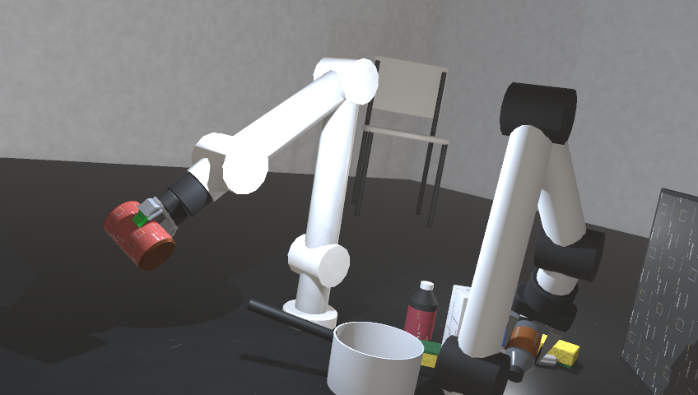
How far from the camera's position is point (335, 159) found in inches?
49.88

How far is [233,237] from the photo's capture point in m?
2.062

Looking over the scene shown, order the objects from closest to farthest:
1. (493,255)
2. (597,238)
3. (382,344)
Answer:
(493,255), (597,238), (382,344)

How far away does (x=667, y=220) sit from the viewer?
108.6cm

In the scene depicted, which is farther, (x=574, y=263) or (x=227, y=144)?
(x=227, y=144)

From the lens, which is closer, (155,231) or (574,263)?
(574,263)

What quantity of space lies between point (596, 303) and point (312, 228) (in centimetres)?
120.9

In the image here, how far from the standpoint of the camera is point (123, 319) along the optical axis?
1.201m

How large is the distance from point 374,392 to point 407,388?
0.064 meters

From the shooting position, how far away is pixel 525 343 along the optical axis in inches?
40.10

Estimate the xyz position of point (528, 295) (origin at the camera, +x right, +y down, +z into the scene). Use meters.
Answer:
(0.285, 0.156, 0.918)

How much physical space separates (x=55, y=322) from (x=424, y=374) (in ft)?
2.427

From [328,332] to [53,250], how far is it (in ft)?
3.029

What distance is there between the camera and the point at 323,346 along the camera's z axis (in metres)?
1.240

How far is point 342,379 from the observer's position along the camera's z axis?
3.353 feet

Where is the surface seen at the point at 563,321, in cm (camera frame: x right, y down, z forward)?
(34.1, 19.7, 91.7)

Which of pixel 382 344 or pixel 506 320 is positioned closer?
pixel 506 320

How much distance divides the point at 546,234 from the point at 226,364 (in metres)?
0.622

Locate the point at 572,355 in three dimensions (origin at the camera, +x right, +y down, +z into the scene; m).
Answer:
(0.520, 0.367, 1.343)

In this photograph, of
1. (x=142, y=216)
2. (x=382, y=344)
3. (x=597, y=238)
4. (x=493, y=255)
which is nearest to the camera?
(x=493, y=255)

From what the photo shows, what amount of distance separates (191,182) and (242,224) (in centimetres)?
129.8

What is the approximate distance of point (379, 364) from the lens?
0.991 meters

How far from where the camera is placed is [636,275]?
2.631 meters
